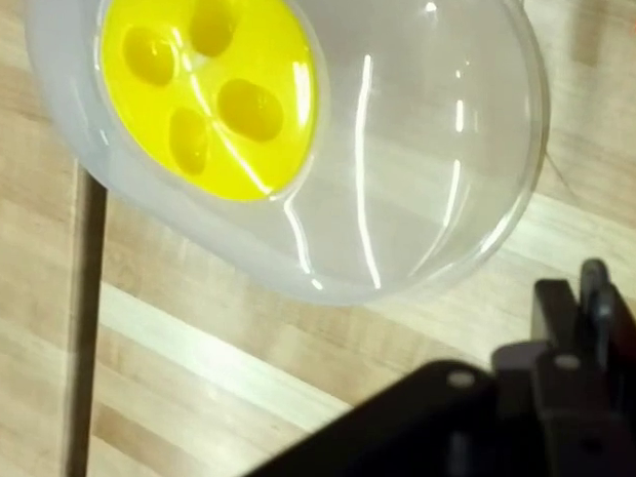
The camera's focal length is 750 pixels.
farther from viewpoint the surface at (x=432, y=304) vs the surface at (x=24, y=182) = surface at (x=24, y=182)
yellow insert position in the image = (x=200, y=82)
the surface at (x=549, y=201) depth estimate (metres) = 0.282
